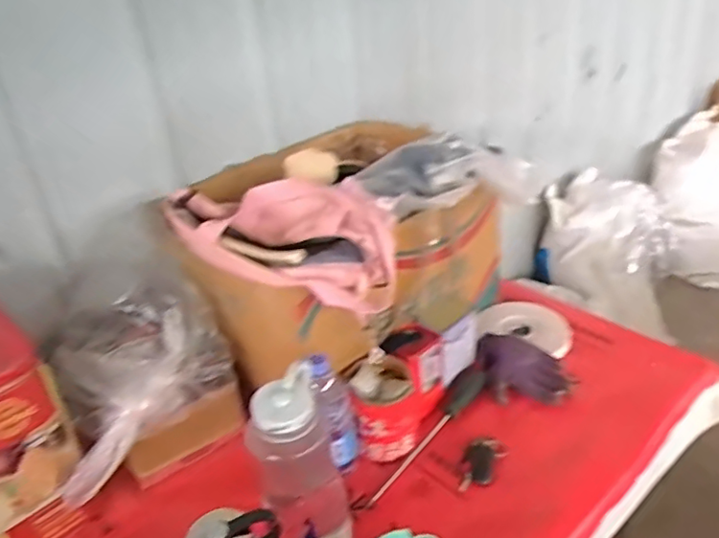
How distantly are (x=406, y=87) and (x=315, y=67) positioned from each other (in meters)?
0.300

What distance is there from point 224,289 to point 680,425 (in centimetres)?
73.6

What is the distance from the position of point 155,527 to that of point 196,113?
70.7 centimetres

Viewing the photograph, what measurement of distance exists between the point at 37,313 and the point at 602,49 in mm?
1891

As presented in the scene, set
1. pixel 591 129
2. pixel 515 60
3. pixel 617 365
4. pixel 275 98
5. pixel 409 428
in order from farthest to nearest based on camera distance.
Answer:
pixel 591 129 → pixel 515 60 → pixel 275 98 → pixel 617 365 → pixel 409 428

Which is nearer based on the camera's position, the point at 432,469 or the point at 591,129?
the point at 432,469

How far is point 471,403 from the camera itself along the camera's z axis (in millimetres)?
963

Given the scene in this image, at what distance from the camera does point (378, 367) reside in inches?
35.12

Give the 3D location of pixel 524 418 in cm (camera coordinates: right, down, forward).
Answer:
(25.7, 23.3, 93.3)

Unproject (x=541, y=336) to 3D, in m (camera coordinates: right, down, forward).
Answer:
(0.332, 0.124, 1.099)

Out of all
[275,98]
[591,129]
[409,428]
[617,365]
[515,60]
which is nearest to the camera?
[409,428]

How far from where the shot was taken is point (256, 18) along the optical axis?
1.023 metres

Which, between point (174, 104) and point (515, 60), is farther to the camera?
point (515, 60)

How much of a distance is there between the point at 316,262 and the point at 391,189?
214mm

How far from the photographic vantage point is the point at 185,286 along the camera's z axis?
3.036 feet

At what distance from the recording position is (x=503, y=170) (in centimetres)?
94.2

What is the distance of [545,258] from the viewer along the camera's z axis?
6.947ft

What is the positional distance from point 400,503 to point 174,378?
1.169 ft

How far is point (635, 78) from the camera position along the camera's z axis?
2.307 meters

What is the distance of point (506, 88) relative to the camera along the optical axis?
1704 millimetres

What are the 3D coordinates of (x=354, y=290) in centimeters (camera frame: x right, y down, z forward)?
(-0.7, 2.9, 80.7)

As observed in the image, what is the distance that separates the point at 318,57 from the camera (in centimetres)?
120.5

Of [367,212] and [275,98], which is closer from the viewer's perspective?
[367,212]
